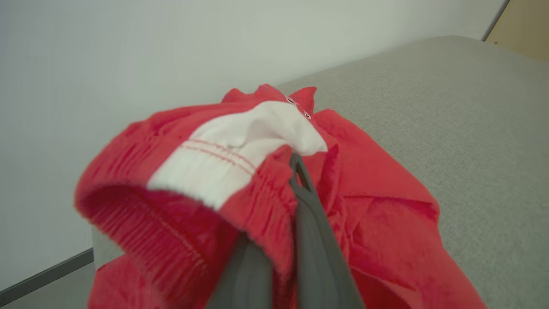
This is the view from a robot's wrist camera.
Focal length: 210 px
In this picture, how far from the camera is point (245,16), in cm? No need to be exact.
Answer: About 30 centimetres
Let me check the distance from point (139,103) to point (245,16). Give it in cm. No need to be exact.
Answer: About 20 centimetres
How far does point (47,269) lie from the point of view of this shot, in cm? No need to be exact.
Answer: About 39 centimetres
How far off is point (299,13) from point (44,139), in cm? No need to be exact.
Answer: About 42 centimetres
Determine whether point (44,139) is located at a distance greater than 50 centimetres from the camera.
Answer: No
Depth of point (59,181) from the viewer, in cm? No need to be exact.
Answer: About 34 centimetres
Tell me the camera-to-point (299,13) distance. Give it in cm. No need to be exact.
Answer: About 33 centimetres
